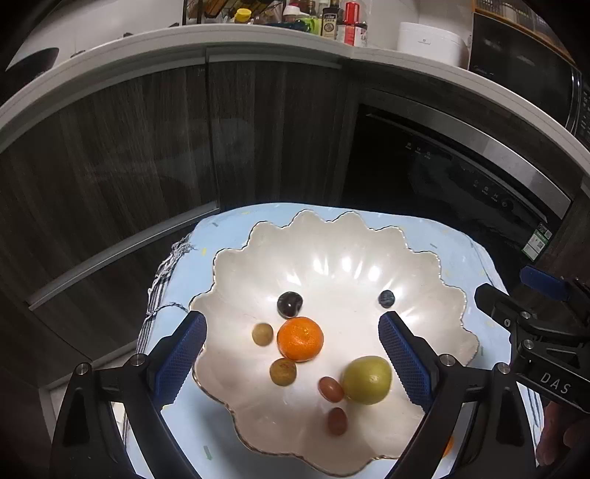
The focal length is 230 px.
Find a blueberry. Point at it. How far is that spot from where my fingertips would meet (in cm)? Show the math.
Where the fingertips would meet: at (290, 309), depth: about 13.1 cm
Blueberry: at (290, 303), depth: about 23.3 cm
Forward = object depth - fingertip depth = 23.3 - 13.1 = 10.2 cm
Right of the fingertips: about -0.1 cm
Down from the fingertips: about 2.1 cm
Straight-line distance = sqrt(forward^2 + right^2 + down^2) = sqrt(10.2^2 + (-0.1)^2 + 2.1^2) = 10.4 cm
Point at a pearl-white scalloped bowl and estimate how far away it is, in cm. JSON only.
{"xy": [339, 263], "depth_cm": 28.8}
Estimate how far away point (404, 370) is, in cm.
7.6
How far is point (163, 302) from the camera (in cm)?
24.1
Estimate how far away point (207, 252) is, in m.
0.31
